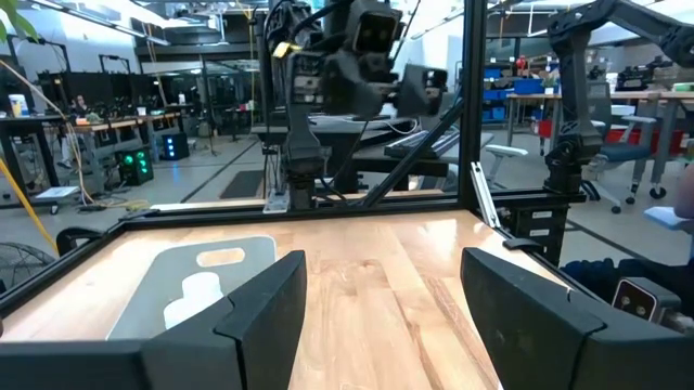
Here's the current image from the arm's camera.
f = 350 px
Question: Work out how far the spot at column 130, row 231 is from the camera's viewpoint. I need it in feet.
Answer: 2.3 ft or so.

Question: depth of the spot at column 216, row 107
I need it in feet.
Answer: Approximately 15.7 ft.

Question: Given the spot at column 60, row 179 and the spot at column 434, row 198, return the one farther from the camera.
Answer: The spot at column 60, row 179 is the farther one.

Question: How much farther away does the spot at column 142, row 137 sit than the spot at column 16, row 268? I need it in feet.
Answer: 9.7 ft, approximately.

